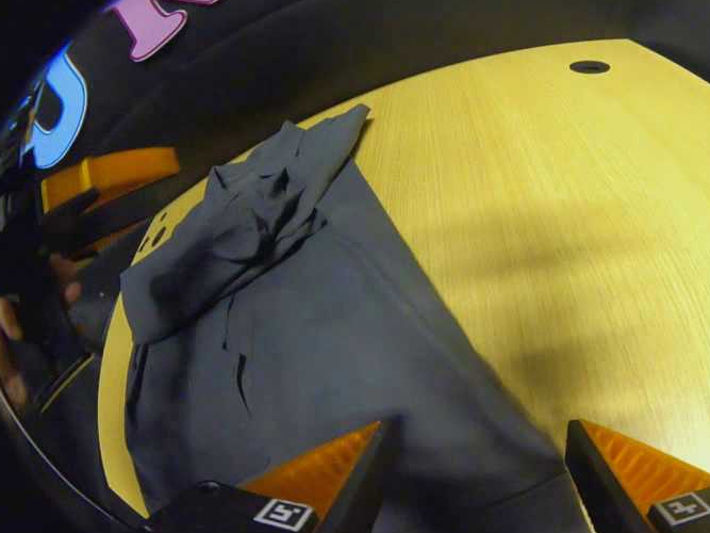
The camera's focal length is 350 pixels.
The distance from the camera to the spot at pixel (x=251, y=429) is 9 in.
Of the spot at pixel (x=686, y=350) and the spot at pixel (x=323, y=163), the one nearer the lens is the spot at pixel (x=686, y=350).
The camera depth at the spot at pixel (x=568, y=406) is 5 in.
The spot at pixel (x=376, y=125) sits 17 in from the camera.
Judging by eye, the spot at pixel (x=313, y=183) is 14 in from the camera.
From where the picture was taken, the spot at pixel (x=525, y=430) is about 5 in away.
